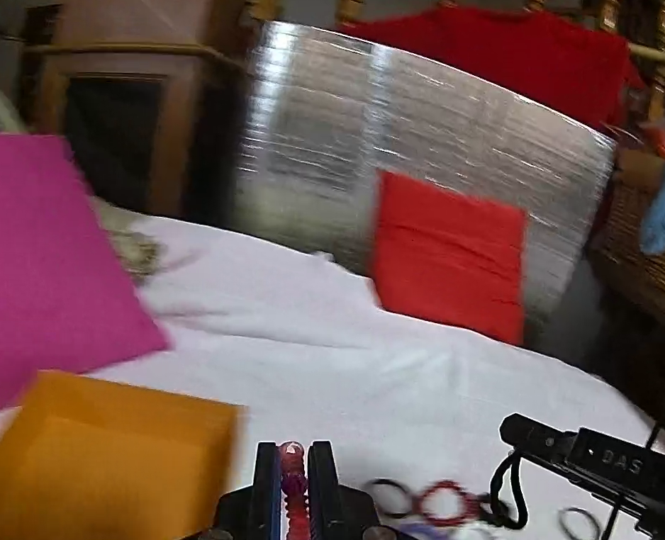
### How far into the scene is the white cloth at (x=358, y=352), counting from the camera? Roughly is fine.
around 26 inches

### If I'm looking through this camera, how far away is the red cushion at (x=450, y=253)? Roughly is fine.
around 40 inches

### The silver panel at (x=400, y=139) or the open orange box at (x=117, y=458): which one is nearer the camera?
the open orange box

### Could you estimate how far point (x=490, y=18) is from the camera? Roughly is fine.
around 38 inches

### Roughly how far is the white cloth at (x=358, y=352) from point (x=510, y=175) in the actual scene? Roughly is fine.
around 29 inches

### How far from the camera would you say point (x=500, y=259) is? Roughly is fine.
around 41 inches

### distance from camera to point (x=505, y=339)? Roughly is fine.
around 39 inches

### Estimate depth: point (x=510, y=175). Roughly is fine.
around 43 inches

